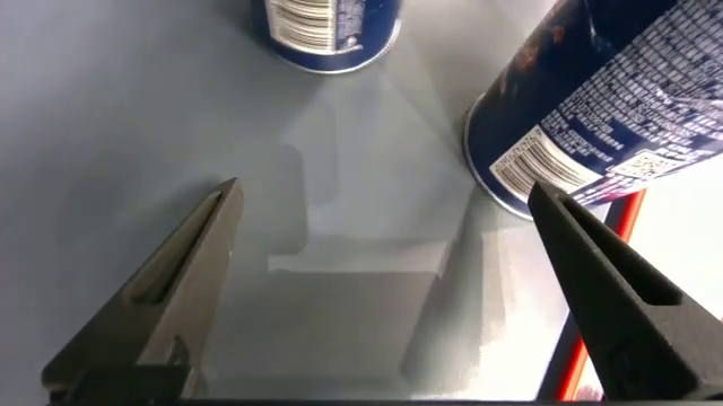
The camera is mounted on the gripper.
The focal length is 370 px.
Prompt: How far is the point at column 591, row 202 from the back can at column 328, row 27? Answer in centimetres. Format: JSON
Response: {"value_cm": 11.3}

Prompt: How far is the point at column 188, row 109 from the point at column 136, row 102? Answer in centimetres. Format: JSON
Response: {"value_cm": 2.2}

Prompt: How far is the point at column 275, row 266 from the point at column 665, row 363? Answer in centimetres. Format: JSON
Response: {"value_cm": 11.4}

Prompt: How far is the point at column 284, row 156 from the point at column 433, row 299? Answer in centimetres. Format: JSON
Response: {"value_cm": 8.3}

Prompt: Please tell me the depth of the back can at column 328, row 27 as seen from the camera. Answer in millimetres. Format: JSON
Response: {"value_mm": 138}

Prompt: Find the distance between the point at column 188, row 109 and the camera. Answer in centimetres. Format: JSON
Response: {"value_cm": 15.6}

